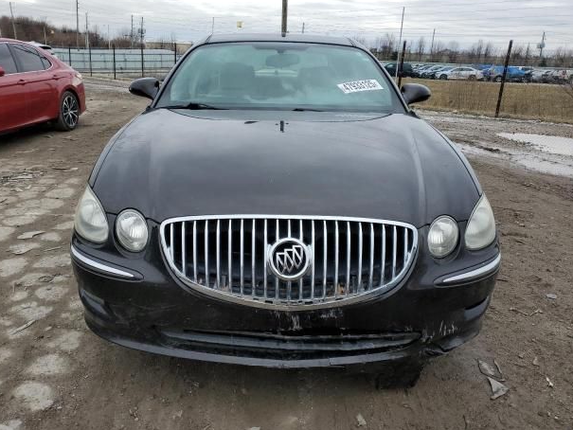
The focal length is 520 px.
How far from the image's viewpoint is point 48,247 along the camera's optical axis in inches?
153

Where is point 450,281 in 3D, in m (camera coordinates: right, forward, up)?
(0.65, 2.05, -0.26)

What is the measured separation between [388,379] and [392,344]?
36cm

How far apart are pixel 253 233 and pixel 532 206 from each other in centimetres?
421

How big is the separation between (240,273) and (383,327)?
23.6 inches

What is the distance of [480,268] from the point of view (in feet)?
6.99

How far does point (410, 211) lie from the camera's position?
2.06m

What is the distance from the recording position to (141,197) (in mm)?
2108

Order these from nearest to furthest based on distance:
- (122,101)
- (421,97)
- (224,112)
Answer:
(224,112), (421,97), (122,101)

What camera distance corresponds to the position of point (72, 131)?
8749 millimetres

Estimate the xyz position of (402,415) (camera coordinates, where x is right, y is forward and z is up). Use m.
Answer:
(0.50, 2.25, -0.87)

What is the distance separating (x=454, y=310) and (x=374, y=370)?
1.33ft

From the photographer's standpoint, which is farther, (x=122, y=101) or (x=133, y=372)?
(x=122, y=101)

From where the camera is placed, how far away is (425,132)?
2883 millimetres

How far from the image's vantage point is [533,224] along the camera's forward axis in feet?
15.5

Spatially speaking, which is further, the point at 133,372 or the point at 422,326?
the point at 133,372

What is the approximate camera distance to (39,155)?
22.8 feet

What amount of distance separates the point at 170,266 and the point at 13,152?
614cm

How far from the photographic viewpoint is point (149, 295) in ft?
6.61

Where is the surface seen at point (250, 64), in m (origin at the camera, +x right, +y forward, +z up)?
(-0.25, 3.66, 1.06)

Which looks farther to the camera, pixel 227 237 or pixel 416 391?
pixel 416 391

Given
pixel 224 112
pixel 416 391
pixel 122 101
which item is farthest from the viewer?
pixel 122 101

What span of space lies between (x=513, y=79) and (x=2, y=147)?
55003 mm
